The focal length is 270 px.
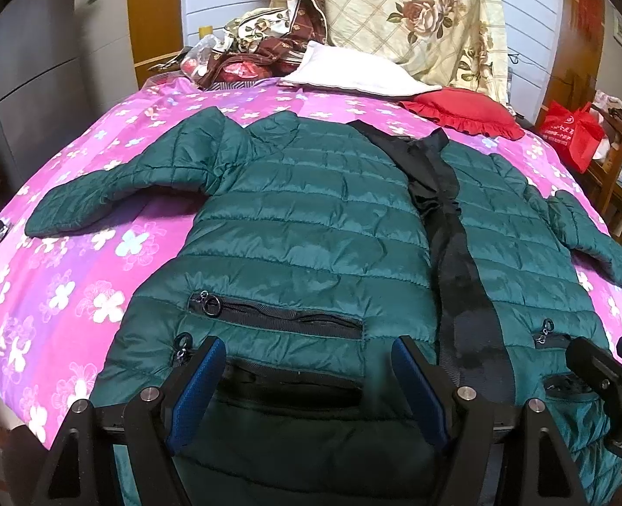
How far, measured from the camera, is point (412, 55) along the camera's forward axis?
2.446 feet

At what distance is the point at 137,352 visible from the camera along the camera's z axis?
13.4cm

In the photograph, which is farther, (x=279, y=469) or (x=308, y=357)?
(x=308, y=357)

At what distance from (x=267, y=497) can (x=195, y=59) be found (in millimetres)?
1172

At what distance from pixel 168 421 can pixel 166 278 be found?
0.438 ft

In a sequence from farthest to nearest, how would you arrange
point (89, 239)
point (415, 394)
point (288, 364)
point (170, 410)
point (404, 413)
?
point (89, 239)
point (288, 364)
point (404, 413)
point (415, 394)
point (170, 410)

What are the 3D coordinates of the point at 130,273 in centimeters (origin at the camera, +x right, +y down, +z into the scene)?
(-17.7, 1.7, 21.9)

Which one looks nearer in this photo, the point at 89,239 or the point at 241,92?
the point at 89,239

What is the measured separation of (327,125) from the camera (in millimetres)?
385

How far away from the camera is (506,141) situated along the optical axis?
0.550 metres

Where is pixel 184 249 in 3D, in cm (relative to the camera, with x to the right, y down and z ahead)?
(-10.3, -0.3, 20.1)

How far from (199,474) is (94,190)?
0.364 m

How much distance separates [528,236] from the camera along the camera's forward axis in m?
0.245

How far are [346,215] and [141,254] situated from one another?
0.209 meters

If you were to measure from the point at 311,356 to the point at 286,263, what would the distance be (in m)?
0.075

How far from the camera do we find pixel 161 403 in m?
0.063

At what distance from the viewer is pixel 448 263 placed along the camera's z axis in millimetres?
194

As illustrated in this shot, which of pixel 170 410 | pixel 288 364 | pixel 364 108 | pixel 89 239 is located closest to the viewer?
pixel 170 410

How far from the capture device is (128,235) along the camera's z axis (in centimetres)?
25.2

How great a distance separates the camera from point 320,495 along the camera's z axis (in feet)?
0.287

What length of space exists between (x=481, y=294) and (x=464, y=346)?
57 mm

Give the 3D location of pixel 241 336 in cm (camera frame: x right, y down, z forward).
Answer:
(-4.2, 5.0, 15.1)
